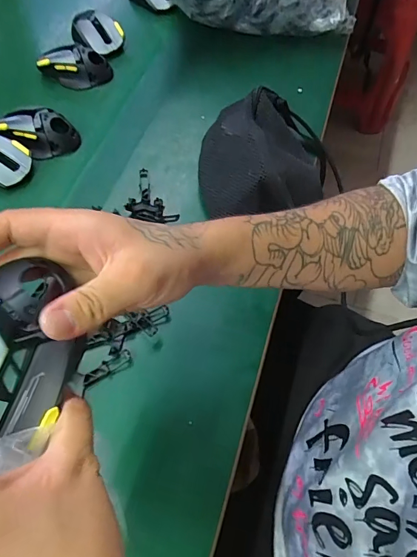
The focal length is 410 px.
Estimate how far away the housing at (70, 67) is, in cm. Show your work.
Edges: (48, 50), (105, 84)
Actual size ≈ 10.1 cm
Size in pixels = √((105 − 48)² + (84 − 50)²) = 66 px
Distance = focal length × actual size / size in pixels = 410 × 10.1 / 66 = 62.7 cm
